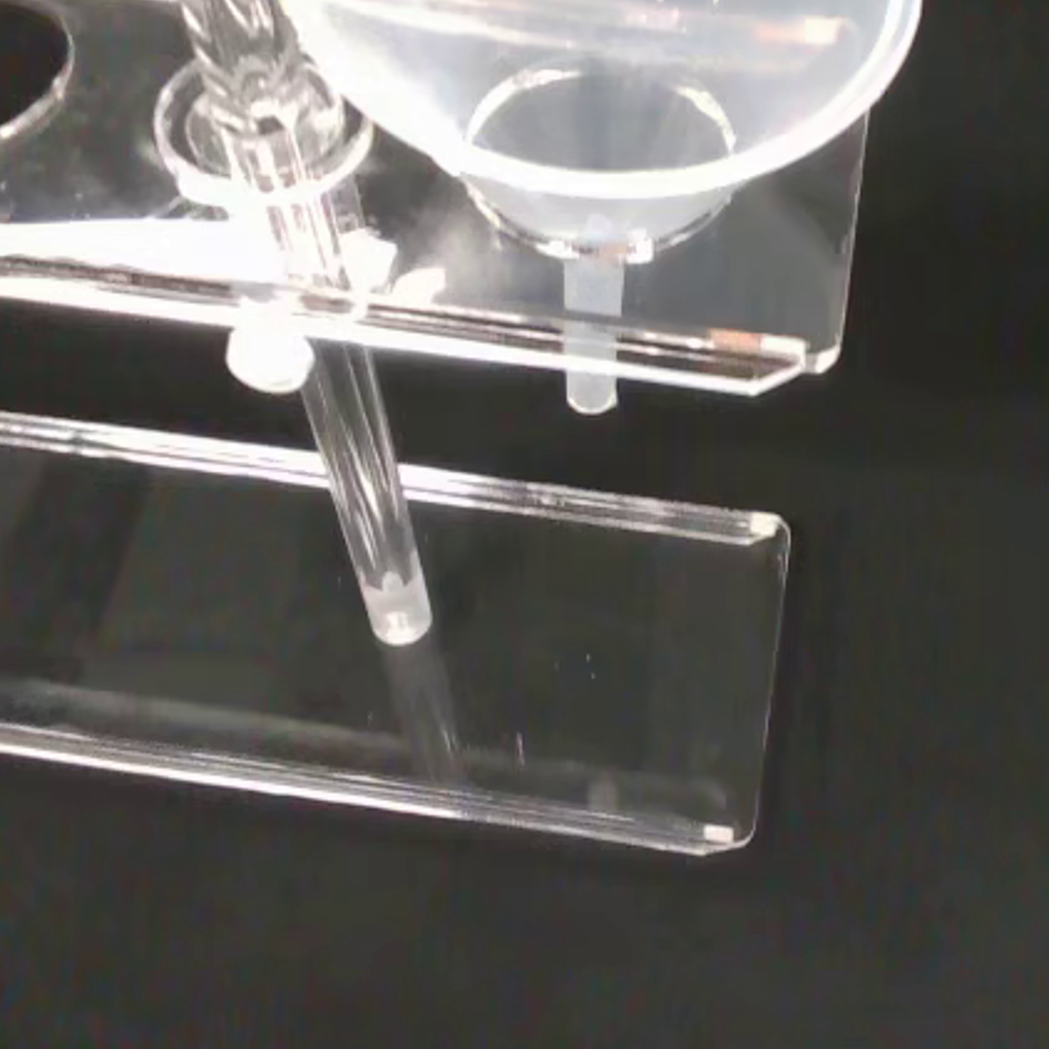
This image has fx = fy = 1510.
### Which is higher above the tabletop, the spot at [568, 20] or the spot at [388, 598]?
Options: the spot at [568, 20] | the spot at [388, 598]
the spot at [568, 20]

